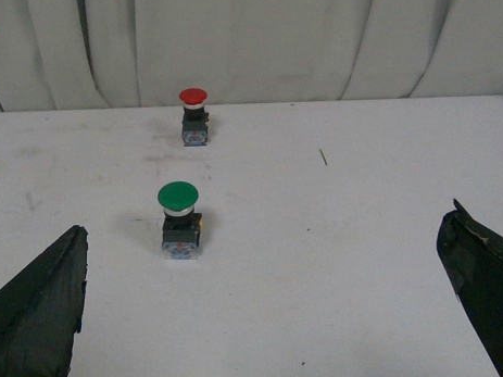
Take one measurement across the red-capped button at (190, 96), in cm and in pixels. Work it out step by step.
Actual span ≈ 3.6 cm
Edge pixels: (179, 96), (206, 96)
Span in the image = 206 - 179 = 27 px
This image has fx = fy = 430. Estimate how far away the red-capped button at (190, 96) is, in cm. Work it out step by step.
Distance = focal length · actual span / span in the image = 430 · 3.6 / 27 = 57.3 cm
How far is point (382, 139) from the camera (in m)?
0.616
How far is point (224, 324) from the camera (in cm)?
36.7
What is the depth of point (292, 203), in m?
0.500
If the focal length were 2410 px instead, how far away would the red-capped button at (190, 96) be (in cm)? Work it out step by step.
Distance = focal length · actual span / span in the image = 2410 · 3.6 / 27 = 321.3 cm
